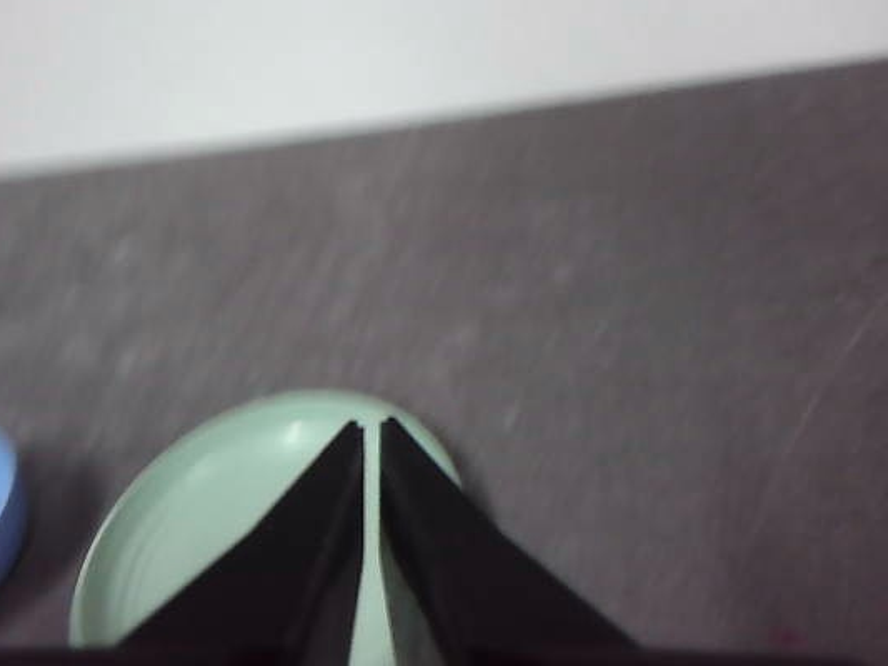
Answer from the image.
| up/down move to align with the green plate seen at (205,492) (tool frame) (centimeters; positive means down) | 21 |
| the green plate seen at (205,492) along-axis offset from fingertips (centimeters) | 25 |
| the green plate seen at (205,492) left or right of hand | left |
